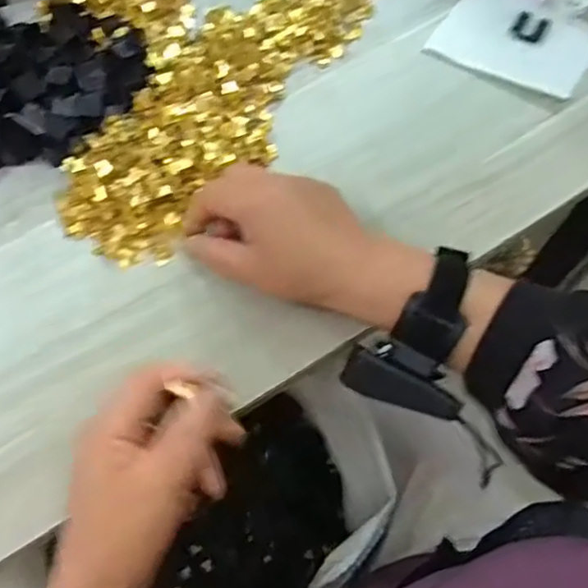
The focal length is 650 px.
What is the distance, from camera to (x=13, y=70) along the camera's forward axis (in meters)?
0.454

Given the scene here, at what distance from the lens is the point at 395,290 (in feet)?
1.265

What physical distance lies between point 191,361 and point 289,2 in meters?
0.326

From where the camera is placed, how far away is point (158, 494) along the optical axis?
31.9 centimetres

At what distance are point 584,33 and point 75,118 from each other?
41.4 cm

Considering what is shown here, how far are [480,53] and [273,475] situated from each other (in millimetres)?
412

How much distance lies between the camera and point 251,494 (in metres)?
0.622

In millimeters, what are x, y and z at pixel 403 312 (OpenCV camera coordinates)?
(61, 10, 386)

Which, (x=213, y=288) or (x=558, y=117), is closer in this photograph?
(x=213, y=288)

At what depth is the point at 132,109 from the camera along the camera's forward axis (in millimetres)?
487

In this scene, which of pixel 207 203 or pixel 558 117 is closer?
pixel 207 203

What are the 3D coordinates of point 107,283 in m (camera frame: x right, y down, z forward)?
(-0.129, -0.008, 0.437)

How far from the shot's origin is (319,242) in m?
0.403

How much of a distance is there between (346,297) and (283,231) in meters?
0.058

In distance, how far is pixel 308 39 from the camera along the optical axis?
526 millimetres

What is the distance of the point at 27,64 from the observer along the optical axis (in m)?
0.459

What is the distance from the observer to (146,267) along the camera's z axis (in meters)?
0.442

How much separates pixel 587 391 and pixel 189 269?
0.245 m

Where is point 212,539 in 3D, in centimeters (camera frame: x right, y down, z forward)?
(-7.7, 22.2, 60.3)

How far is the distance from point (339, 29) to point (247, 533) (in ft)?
1.494
